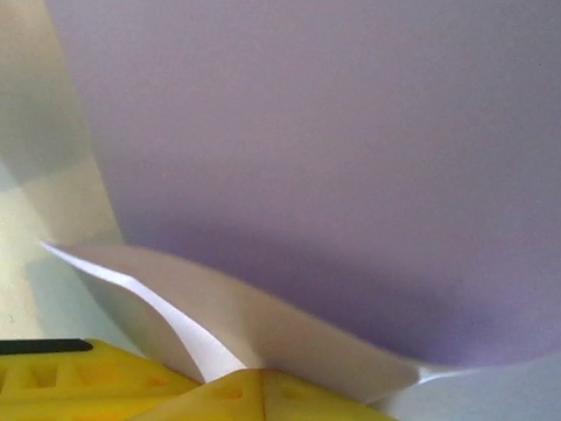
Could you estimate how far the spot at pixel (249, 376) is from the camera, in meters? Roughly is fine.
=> 0.08 meters
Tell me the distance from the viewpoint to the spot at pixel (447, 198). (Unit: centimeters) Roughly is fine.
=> 5 centimeters
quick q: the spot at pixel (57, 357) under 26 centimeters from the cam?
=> yes
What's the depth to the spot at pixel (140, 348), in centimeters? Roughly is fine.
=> 13 centimeters
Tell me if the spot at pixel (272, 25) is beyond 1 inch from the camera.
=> yes
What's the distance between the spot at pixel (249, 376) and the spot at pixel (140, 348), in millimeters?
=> 57 millimeters
